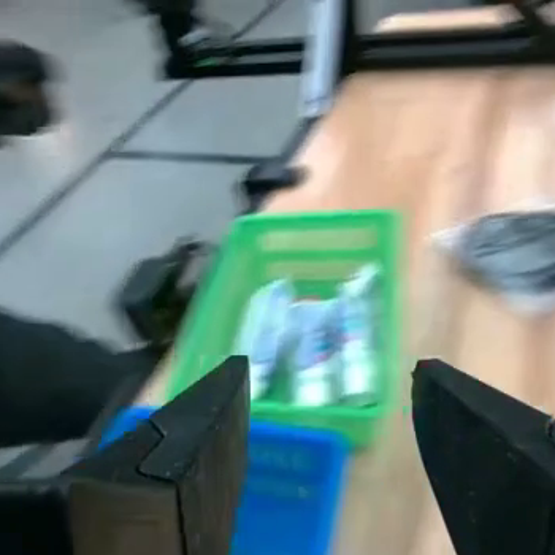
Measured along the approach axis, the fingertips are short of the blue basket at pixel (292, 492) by 4.0 inches.
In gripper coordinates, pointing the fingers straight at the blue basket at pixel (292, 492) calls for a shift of 0.1 inches to the left and 4.9 inches down.
